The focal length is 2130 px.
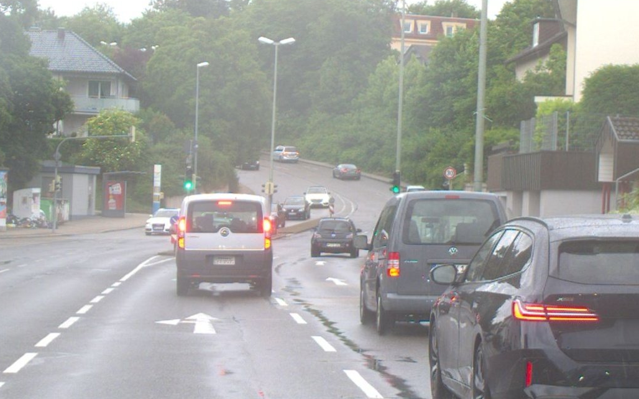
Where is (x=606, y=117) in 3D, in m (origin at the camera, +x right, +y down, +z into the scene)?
(8.40, -2.38, 62.92)

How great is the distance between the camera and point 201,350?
2272 cm

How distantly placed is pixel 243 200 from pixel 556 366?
2532cm

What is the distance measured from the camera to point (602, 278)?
1281cm

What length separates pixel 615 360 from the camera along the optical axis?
41.6 ft

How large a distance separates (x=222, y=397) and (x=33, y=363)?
3767 mm

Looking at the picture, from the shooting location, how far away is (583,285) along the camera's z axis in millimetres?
12819

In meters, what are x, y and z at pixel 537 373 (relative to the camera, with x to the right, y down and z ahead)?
(1.30, 1.03, 12.69)

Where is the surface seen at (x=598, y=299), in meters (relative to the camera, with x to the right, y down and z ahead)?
(1.65, 0.59, 12.70)

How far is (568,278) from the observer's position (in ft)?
41.8

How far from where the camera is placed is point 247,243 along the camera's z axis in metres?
38.0

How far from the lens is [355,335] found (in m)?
26.2

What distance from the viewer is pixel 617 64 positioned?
238ft

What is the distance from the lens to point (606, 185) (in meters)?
61.9
